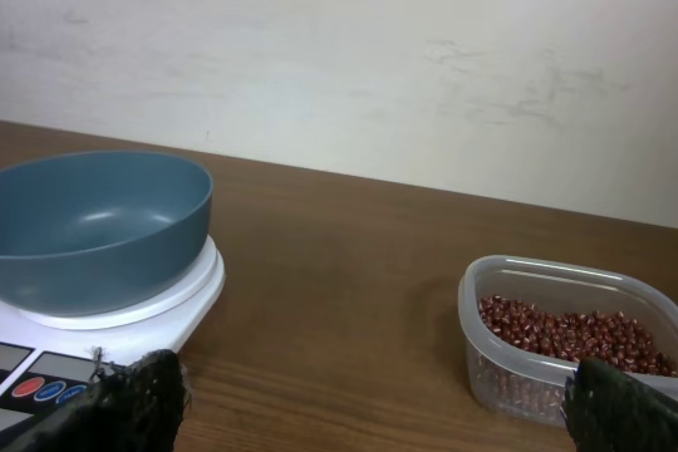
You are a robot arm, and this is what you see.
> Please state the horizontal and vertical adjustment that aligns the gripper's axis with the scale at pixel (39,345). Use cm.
22.8 centimeters left and 11.4 centimeters down
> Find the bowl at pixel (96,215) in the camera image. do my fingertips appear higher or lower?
lower
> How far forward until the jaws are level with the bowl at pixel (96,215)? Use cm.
25.5 centimeters
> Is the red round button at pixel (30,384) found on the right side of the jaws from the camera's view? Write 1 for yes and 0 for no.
0
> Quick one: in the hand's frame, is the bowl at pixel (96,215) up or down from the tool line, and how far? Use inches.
2.7 inches down
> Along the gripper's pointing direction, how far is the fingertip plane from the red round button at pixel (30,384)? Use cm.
11.1 centimeters
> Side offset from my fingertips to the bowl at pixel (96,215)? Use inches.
10.0 inches left
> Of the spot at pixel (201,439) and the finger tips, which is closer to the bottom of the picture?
the spot at pixel (201,439)
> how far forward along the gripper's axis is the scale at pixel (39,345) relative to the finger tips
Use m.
0.138 meters
